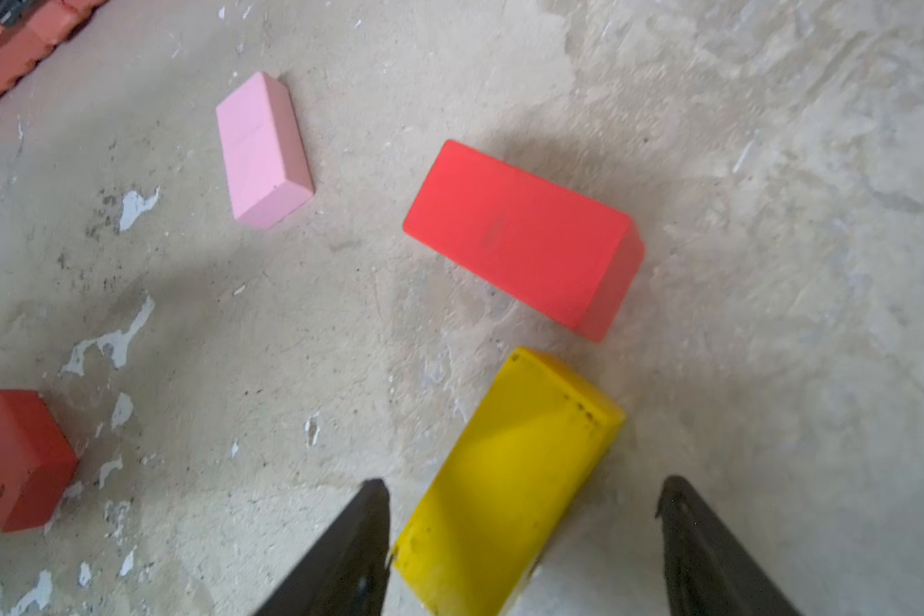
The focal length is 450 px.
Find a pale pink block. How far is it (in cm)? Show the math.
Pixel: (266, 164)
Edge pixels: (246, 80), (278, 220)
Span in the image = √((278 - 246)² + (220 - 80)²) = 144 px
Real span ≈ 6.3 cm
Distance = focal length · real span / span in the image = 450 · 6.3 / 144 = 19.7 cm
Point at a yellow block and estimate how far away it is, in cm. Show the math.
Pixel: (537, 436)
Edge pixels: (444, 463), (552, 530)
Span in the image = √((552 - 444)² + (530 - 463)²) = 127 px
Real span ≈ 2.9 cm
Distance = focal length · real span / span in the image = 450 · 2.9 / 127 = 10.3 cm
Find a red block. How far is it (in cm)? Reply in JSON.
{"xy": [554, 246], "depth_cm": 11.0}
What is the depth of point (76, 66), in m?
0.300
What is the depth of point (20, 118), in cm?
31.2
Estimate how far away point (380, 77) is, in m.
0.191
